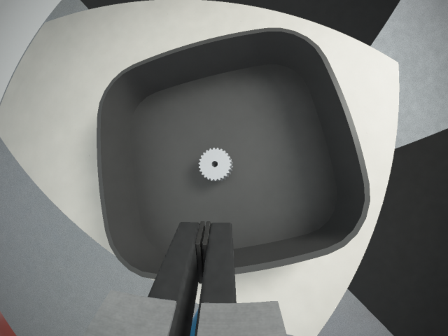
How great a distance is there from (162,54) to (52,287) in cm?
232.1

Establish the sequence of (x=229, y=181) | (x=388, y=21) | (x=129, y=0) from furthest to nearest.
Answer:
(x=388, y=21)
(x=129, y=0)
(x=229, y=181)

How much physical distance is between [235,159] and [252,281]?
0.169m

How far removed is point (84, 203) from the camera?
294 mm

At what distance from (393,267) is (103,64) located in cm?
86.6

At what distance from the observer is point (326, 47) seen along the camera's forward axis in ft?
0.876

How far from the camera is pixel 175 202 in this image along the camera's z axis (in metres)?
0.267

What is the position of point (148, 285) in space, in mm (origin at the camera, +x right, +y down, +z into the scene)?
(-490, 763, 1090)

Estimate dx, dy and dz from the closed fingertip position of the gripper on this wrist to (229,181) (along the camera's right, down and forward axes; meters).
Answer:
(0.016, -0.019, 0.162)

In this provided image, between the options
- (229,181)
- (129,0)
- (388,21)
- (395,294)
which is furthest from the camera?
(388,21)

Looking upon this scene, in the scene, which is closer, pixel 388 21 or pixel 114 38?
pixel 114 38

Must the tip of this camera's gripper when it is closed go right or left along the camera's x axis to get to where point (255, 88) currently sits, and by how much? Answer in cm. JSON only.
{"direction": "right", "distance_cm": 5.4}

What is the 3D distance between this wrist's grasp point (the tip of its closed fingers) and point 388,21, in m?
2.325

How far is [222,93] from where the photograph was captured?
0.909 ft

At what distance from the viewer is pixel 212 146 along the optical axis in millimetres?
269

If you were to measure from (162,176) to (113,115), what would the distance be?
0.113m

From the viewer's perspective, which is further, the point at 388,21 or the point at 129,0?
the point at 388,21

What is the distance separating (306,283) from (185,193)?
0.212 meters

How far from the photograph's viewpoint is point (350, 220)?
0.180 m

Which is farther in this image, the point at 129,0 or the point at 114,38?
the point at 129,0

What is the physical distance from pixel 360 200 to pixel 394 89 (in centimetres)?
24.0

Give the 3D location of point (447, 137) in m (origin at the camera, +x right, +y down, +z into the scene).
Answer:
(0.586, -0.080, 0.283)

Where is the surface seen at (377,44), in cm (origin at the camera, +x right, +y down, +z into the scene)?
(124.3, -100.0, 106.5)

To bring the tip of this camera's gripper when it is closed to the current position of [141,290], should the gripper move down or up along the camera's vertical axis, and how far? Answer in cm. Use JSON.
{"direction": "down", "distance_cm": 78.5}

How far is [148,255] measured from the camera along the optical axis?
0.767 feet

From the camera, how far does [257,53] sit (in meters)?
0.243

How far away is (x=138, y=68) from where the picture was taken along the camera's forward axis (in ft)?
0.742
